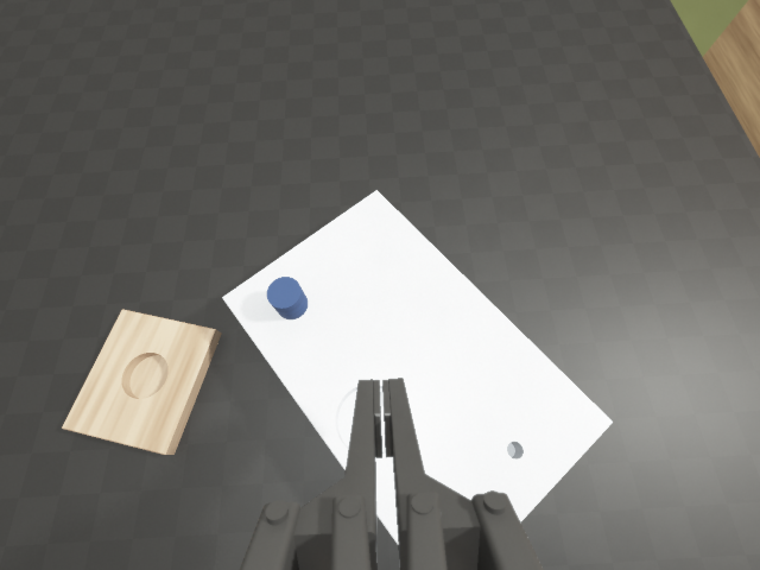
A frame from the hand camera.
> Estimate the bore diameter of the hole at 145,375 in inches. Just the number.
1
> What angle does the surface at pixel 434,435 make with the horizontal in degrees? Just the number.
0
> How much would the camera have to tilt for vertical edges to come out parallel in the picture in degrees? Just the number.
67
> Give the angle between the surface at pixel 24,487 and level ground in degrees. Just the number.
0
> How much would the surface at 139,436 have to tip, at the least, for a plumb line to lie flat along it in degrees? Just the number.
90
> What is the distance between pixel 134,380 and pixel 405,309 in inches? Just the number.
6
